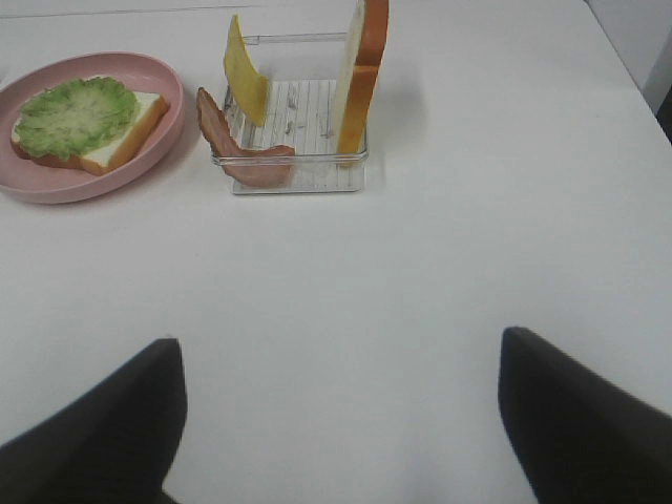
**Tool tip moves 20 cm along its heading. Still short of the bread slice seen at (103, 160) afterwards?**
Yes

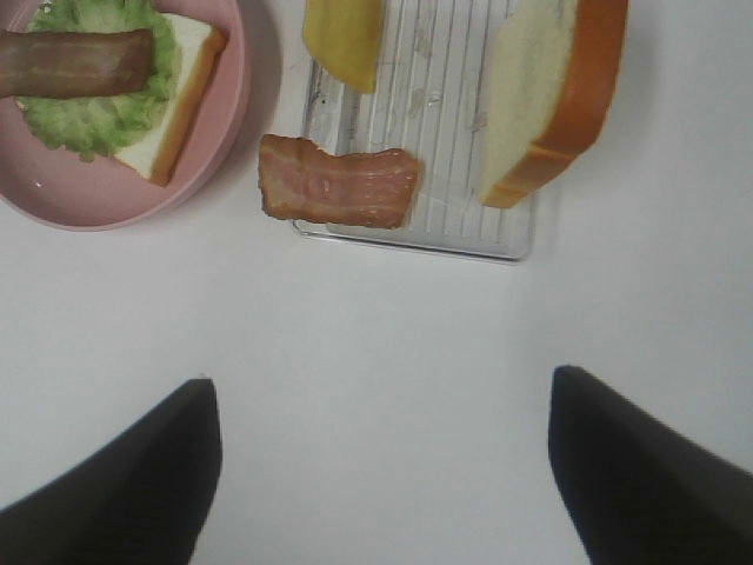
**Tool tip moves 60 cm along its heading. Still short of the plate seen at (68, 193) afterwards?**
No

